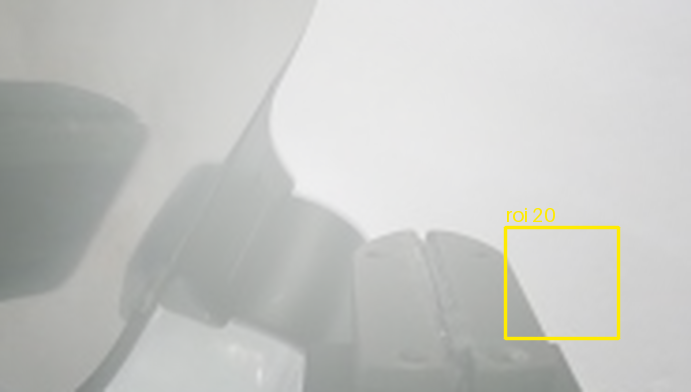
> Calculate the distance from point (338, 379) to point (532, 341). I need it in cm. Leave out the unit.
2.1
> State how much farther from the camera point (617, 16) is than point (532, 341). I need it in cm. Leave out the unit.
12.3
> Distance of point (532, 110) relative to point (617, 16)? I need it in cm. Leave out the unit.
3.3
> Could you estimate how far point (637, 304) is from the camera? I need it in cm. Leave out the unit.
16.2
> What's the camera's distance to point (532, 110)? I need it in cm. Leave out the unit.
19.3
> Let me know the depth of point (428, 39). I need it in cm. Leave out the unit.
21.2
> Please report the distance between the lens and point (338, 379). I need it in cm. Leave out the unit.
8.4
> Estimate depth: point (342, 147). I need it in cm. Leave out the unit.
20.0
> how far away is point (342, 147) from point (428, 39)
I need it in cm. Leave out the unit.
3.8
